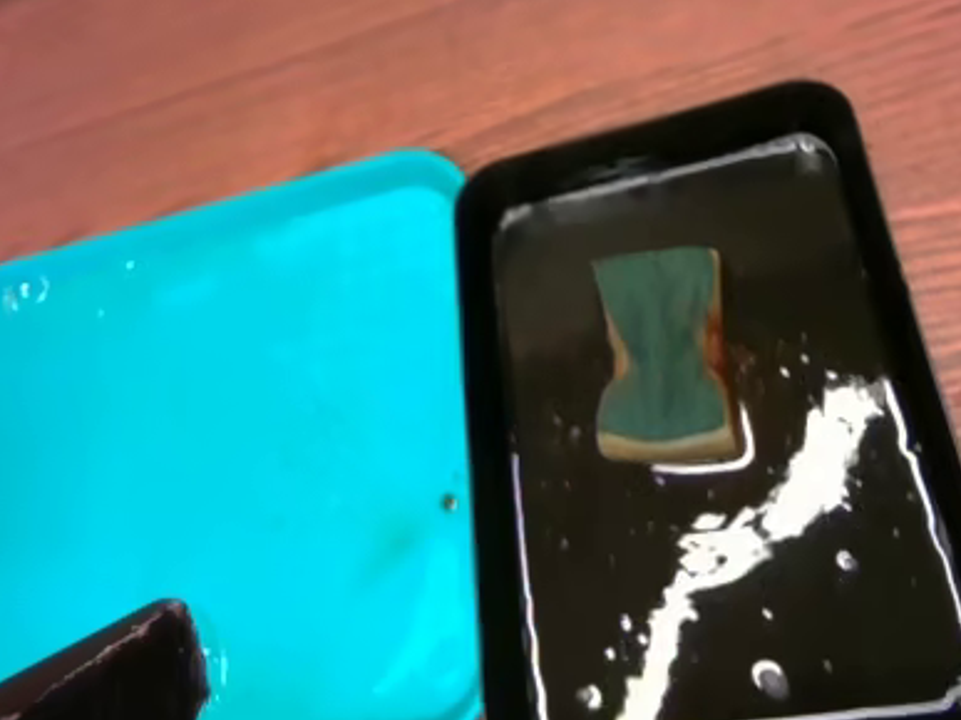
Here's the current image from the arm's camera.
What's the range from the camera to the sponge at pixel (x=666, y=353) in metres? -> 0.345 m
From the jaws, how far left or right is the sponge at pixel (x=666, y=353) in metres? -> 0.035 m right
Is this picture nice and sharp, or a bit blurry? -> A bit blurry, with bright glare
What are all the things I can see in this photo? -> A green and yellowish sponge in a wet black tray, a bright turquoise tray, a reddish wood-grain surface and a dark tip at the lower left.
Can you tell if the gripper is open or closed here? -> No, only one dark tip shows
